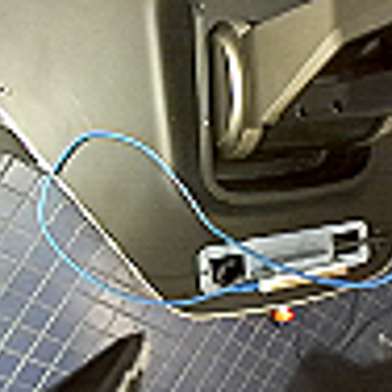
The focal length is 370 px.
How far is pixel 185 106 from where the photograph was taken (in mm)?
364

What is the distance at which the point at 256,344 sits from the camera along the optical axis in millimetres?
865

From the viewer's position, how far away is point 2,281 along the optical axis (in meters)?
0.655

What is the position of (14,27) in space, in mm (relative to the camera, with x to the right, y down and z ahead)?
(-161, -150, 332)

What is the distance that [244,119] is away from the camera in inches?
12.43

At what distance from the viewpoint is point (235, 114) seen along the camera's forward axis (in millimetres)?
317

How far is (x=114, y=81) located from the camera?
1.182ft

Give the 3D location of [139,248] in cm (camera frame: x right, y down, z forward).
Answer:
(-5.7, 5.3, 37.8)

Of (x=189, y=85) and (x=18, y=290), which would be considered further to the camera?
(x=18, y=290)

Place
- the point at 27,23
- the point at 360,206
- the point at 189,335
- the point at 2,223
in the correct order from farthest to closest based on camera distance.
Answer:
the point at 189,335
the point at 2,223
the point at 360,206
the point at 27,23

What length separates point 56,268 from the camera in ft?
2.235

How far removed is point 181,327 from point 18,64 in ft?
2.038

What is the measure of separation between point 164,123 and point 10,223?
1.358 ft

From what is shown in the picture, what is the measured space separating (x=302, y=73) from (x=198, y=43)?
12.1cm

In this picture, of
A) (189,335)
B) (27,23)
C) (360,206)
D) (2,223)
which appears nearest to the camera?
(27,23)

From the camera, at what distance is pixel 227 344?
839 millimetres

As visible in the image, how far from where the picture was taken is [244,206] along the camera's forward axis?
1.338 feet

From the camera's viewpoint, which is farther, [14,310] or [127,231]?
[14,310]

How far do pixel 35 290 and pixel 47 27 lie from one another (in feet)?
1.619

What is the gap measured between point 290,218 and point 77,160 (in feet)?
0.785

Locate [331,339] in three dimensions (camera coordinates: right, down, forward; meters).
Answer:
(0.342, 0.364, 0.937)

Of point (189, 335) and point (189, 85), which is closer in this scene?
point (189, 85)

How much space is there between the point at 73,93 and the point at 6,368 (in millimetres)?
590
